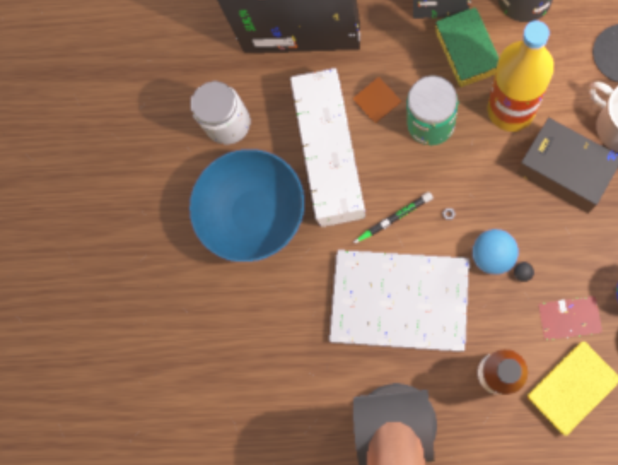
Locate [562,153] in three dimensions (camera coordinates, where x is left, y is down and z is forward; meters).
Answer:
(-0.374, -0.116, 1.242)

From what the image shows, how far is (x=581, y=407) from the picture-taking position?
121.7 cm

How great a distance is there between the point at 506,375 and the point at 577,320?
0.230 metres

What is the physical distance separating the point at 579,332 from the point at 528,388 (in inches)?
4.43

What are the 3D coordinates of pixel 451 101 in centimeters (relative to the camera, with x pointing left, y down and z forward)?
(-20.6, -18.8, 122.1)

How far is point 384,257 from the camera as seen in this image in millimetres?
1299

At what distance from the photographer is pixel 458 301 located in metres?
1.274

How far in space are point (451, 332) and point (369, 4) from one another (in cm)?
54.9

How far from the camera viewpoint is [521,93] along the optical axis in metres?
1.151

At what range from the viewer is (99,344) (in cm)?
134.7

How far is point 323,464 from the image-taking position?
1275 mm

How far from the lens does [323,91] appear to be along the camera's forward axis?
1305 millimetres

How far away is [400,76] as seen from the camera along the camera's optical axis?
136.6 cm
